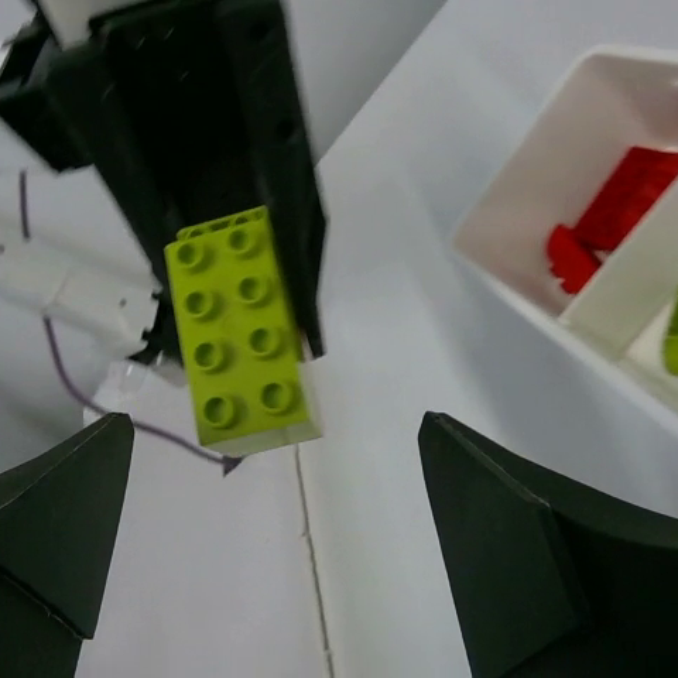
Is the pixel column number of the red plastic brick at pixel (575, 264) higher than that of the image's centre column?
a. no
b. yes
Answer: b. yes
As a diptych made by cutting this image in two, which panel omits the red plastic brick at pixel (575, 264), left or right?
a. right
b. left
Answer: b. left
